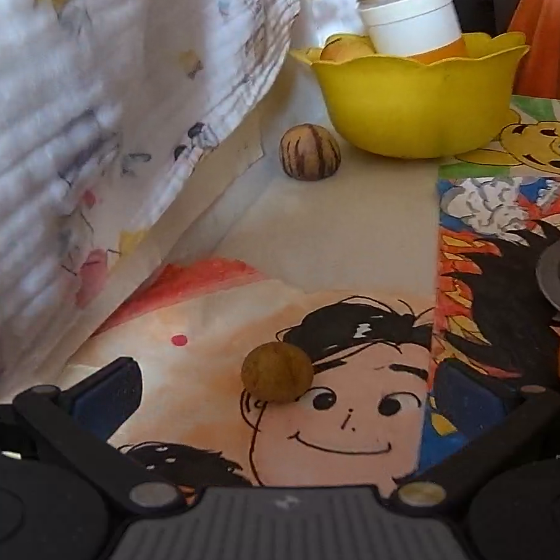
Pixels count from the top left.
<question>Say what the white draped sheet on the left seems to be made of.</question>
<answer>It seems to be made of quilted or crinkled fabric.</answer>
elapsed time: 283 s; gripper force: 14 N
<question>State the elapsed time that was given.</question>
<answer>283 s</answer>
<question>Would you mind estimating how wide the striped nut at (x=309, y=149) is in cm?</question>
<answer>Around 5.1 cm across.</answer>
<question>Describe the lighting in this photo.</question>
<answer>Soft and uneven, dimmer near the gripper</answer>
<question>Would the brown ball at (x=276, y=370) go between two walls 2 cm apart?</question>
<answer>no</answer>
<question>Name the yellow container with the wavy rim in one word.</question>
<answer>Bowl</answer>
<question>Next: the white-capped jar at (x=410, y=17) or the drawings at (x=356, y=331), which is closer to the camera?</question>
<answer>The closer one is the drawings.</answer>
